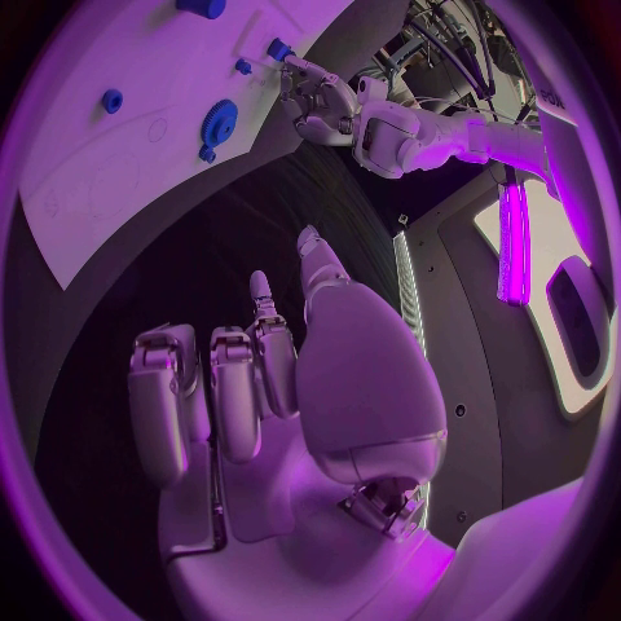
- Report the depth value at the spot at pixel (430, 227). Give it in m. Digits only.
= 2.16
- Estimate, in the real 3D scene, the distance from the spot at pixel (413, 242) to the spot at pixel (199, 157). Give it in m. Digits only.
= 2.85
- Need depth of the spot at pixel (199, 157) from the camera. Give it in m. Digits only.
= 0.19
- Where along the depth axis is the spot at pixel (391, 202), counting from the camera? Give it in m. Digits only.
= 2.53
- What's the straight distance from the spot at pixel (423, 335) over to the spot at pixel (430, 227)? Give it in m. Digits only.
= 1.59
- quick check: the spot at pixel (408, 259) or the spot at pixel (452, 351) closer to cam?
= spot at pixel (452, 351)
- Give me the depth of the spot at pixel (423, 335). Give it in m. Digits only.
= 1.48
